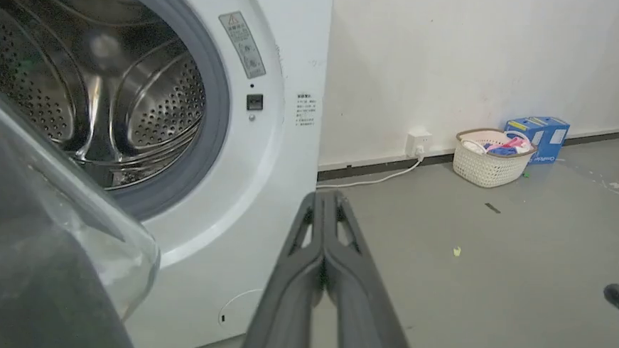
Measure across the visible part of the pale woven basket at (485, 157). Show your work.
True size ≈ 29.3 cm
Endpoints: (454, 153), (527, 163)
Size in pixels = sqrt((527 - 454)^2 + (163 - 153)^2) = 74 px
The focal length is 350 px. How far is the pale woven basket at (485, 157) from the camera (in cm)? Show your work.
Distance from the camera = focal length * true size / size in pixels = 350 * 29.3 / 74 = 138.6 cm
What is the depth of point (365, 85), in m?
1.14
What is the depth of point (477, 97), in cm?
139.3
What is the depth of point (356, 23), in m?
1.02
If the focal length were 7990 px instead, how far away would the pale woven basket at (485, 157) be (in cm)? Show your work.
Distance from the camera = focal length * true size / size in pixels = 7990 * 29.3 / 74 = 3163.6 cm
